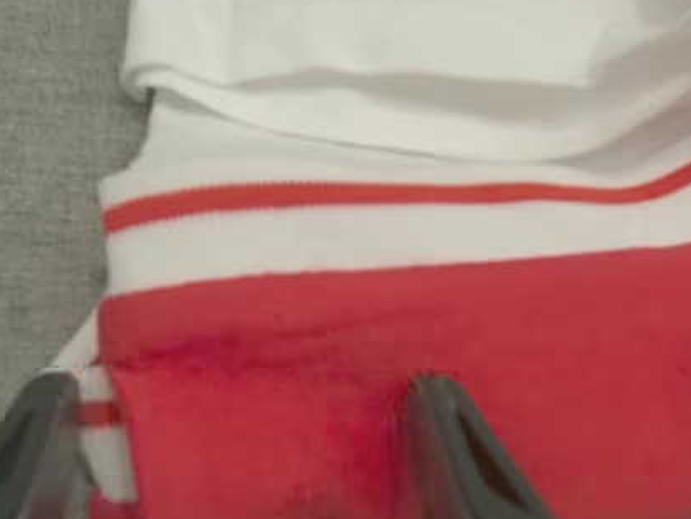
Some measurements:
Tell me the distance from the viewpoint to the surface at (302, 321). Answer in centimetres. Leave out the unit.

10.7

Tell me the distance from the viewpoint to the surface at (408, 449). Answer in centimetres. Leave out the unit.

10.7

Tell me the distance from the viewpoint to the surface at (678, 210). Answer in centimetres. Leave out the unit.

14.7

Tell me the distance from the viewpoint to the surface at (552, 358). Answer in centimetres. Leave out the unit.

11.9

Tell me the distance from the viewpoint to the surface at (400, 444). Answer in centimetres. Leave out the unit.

11.0

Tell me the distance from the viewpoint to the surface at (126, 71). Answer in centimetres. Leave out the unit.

13.6

